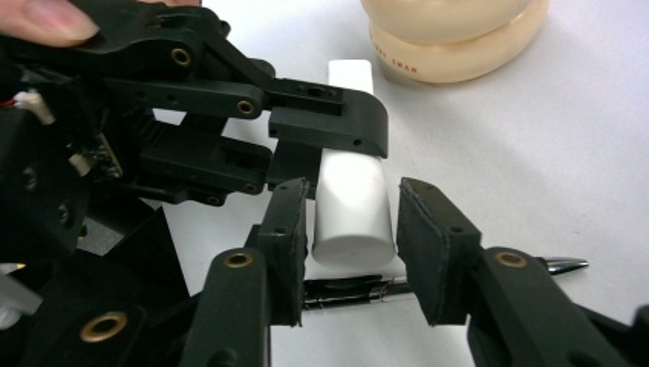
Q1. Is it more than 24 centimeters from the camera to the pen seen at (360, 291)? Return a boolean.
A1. false

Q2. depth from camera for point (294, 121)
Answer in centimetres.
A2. approx. 10.3 centimeters

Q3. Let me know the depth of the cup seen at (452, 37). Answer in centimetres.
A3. approx. 16.9 centimeters

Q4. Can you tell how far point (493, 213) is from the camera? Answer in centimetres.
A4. approx. 17.0 centimeters

